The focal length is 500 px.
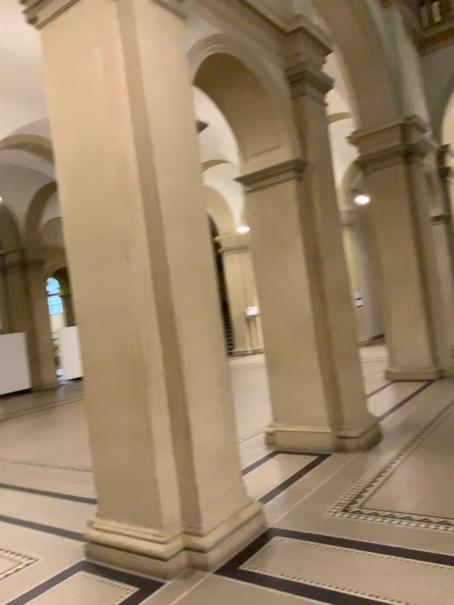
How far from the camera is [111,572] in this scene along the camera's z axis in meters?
3.37

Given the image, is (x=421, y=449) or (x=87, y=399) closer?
(x=87, y=399)

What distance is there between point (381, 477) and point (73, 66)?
4101 mm

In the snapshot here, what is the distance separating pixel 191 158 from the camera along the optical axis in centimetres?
370

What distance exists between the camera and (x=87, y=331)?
142 inches

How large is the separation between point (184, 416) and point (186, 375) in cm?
27

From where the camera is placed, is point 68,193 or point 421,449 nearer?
point 68,193

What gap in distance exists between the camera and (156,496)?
3.37 m

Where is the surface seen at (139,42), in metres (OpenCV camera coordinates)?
(-0.61, -1.78, 3.48)

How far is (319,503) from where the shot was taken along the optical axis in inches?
158

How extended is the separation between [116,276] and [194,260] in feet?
1.82

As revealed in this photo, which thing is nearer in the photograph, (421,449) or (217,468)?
(217,468)

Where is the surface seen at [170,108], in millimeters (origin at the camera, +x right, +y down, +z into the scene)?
(-417, -1389, 3643)

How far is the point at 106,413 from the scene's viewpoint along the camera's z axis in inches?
140

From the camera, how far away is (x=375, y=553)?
124 inches

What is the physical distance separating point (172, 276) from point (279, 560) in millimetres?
1972

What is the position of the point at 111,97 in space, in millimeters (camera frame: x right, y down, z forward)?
(-790, -1381, 3410)

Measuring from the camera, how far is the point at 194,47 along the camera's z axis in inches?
151

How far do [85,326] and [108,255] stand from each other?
21.8 inches

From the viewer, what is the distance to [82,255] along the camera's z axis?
3.60 metres

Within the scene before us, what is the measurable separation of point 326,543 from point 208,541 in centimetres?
78
